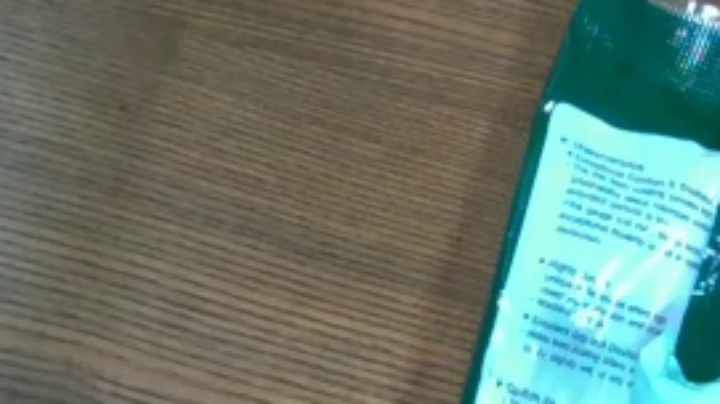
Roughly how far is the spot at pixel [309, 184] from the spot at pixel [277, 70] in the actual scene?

33 millimeters

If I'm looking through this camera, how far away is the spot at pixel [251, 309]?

226 millimeters

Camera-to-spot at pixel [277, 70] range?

240 millimeters

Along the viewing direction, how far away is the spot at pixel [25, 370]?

215 millimeters

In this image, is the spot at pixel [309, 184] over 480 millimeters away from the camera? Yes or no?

no

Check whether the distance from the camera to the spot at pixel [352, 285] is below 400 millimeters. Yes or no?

yes

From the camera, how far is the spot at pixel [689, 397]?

202 millimeters

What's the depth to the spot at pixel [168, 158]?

230 millimeters

